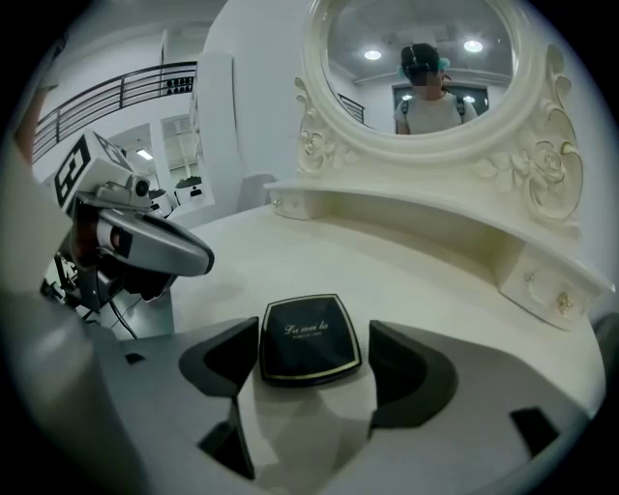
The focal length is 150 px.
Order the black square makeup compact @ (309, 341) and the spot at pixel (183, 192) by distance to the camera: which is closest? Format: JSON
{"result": "black square makeup compact @ (309, 341)"}

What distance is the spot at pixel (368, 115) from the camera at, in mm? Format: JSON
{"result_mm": 254}

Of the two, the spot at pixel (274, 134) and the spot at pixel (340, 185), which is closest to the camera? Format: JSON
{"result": "spot at pixel (340, 185)"}

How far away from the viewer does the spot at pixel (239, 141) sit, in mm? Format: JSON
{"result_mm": 824}

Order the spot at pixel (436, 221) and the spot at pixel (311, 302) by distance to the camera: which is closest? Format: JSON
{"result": "spot at pixel (311, 302)"}

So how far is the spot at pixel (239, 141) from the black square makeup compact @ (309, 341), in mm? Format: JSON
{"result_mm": 1194}

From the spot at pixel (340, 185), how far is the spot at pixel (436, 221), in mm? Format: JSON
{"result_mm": 184}

